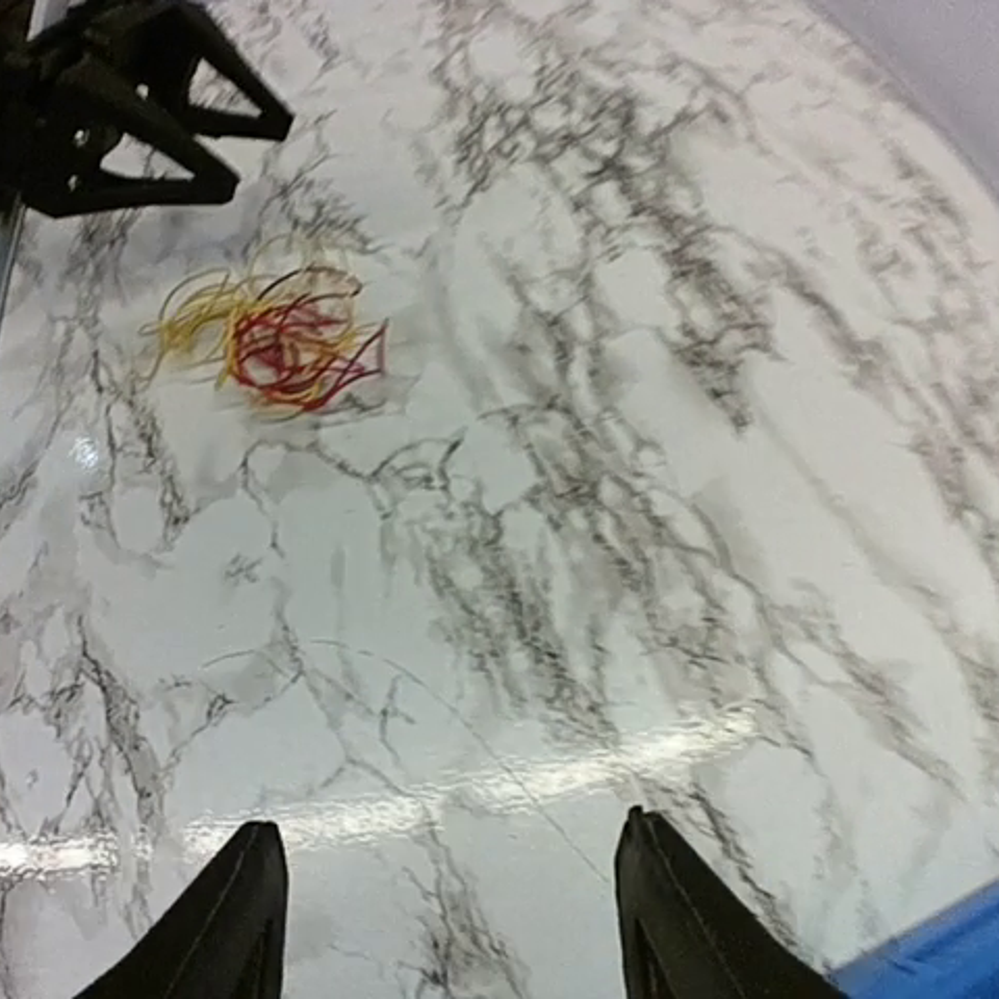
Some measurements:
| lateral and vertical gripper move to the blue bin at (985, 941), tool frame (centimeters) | 19 to the right, then 13 down |
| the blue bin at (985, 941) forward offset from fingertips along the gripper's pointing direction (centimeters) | 2 |
